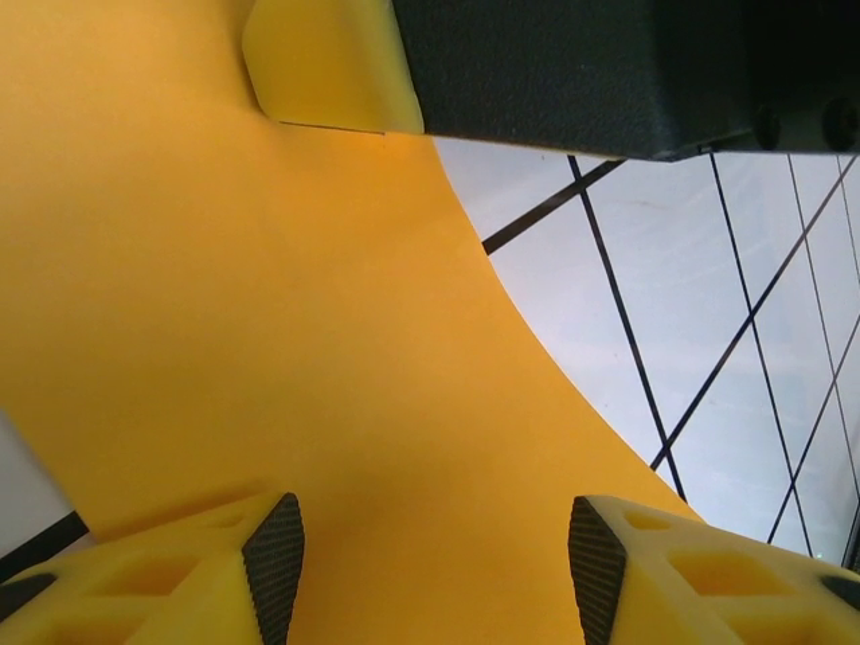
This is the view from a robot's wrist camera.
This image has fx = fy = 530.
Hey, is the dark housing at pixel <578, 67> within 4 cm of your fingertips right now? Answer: no
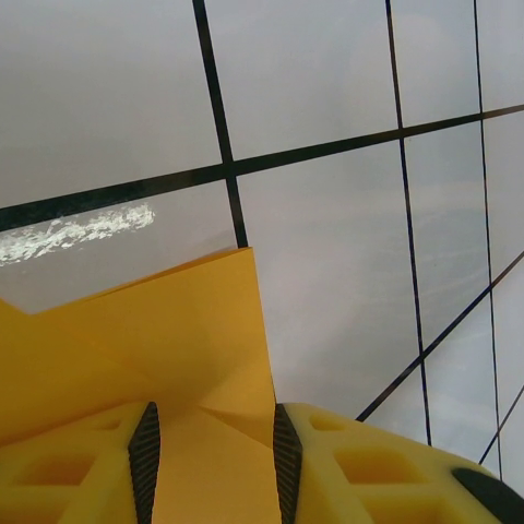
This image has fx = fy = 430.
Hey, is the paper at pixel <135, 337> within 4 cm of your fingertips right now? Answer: yes
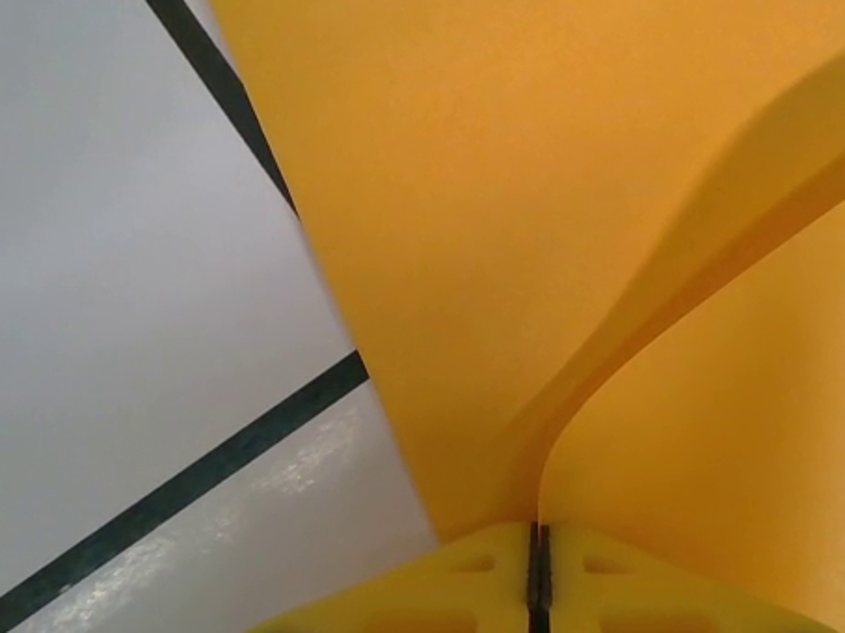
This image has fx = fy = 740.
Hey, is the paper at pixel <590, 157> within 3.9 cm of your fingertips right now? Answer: no
